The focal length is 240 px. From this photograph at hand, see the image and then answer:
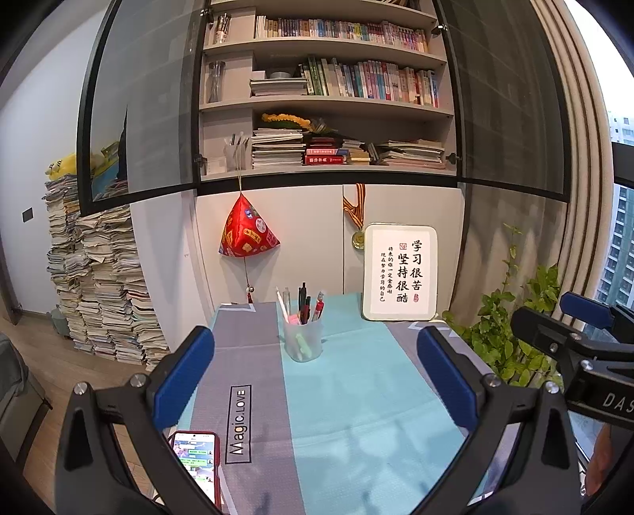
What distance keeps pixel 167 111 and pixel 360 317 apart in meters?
0.80

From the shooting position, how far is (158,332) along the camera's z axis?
0.93 meters

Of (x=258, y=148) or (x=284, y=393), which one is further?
(x=258, y=148)

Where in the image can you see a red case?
(198,464)

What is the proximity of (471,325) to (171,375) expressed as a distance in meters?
1.22

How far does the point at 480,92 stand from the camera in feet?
2.08

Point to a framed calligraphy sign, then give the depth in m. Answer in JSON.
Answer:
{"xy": [400, 273], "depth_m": 0.574}

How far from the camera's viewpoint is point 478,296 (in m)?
0.92

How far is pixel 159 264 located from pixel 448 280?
119.5 cm

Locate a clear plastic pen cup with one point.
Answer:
[303,339]

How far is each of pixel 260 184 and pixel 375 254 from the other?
1.504 ft

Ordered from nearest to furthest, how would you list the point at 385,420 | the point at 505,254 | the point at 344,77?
the point at 385,420
the point at 505,254
the point at 344,77

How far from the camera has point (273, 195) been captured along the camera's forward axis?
782 mm

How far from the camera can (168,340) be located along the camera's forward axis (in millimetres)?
851

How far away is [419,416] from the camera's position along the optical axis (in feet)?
1.00

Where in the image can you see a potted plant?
(510, 340)

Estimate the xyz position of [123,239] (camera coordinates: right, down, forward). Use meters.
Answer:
(-0.808, -0.081, 0.763)

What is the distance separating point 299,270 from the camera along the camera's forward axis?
34.83 inches

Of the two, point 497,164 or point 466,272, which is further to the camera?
point 466,272

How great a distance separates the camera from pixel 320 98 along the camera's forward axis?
0.72 m

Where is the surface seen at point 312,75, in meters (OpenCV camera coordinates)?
(-0.025, -0.741, 0.781)
